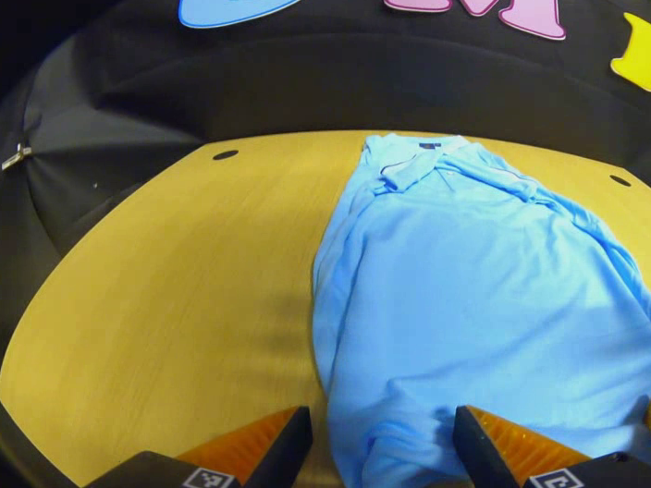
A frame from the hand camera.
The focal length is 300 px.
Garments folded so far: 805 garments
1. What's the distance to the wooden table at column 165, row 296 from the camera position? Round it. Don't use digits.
ten inches
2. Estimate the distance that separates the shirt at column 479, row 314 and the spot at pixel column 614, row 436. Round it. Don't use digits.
six inches
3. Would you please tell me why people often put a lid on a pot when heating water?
A lid keeps heat in, so the water boils faster.
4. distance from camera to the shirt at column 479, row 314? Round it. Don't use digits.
seven inches
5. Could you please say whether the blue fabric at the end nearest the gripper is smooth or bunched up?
The fabric is bunched up and wrinkled at the end nearest the gripper.
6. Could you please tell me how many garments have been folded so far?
So far, 805 garments have been folded.
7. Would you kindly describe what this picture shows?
A light blue shirt lies on a yellowish wooden table in front of a black backdrop with colorful cutouts, with a gripper's orange and black fingers at the bottom edge.
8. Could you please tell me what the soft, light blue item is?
A light blue shirt
